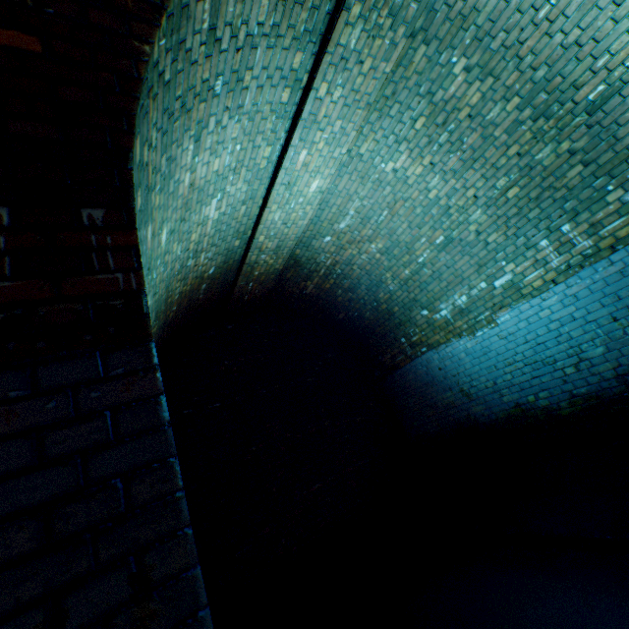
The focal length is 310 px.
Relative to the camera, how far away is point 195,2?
1.71 metres

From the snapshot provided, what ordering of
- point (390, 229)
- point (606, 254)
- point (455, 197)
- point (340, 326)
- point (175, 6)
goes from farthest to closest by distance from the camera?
1. point (340, 326)
2. point (390, 229)
3. point (455, 197)
4. point (606, 254)
5. point (175, 6)

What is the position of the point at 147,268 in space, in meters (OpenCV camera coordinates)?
(-1.39, -0.38, 2.62)

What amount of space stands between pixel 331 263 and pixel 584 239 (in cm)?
363

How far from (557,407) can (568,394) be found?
237mm

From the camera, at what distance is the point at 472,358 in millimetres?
5000

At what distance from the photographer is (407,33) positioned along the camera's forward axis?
297 cm

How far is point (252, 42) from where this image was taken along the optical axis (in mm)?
2402

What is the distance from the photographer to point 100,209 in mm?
1152

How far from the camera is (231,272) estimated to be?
5449 millimetres

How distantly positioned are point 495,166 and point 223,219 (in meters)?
3.49

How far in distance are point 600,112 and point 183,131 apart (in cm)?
403

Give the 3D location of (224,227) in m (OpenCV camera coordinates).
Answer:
(-1.21, -1.17, 4.21)

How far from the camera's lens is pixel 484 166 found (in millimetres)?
3984

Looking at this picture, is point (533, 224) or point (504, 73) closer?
point (504, 73)

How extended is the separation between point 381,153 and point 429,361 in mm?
3540

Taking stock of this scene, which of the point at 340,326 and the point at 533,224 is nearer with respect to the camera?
the point at 533,224

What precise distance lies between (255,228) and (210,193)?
1.27 m

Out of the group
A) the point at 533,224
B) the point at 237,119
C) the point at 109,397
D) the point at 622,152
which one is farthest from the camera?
the point at 533,224

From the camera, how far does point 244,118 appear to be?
296 centimetres

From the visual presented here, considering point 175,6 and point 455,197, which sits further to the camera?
point 455,197

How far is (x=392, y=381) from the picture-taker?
21.5 ft

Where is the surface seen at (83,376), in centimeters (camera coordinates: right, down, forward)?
(-67, 18, 91)
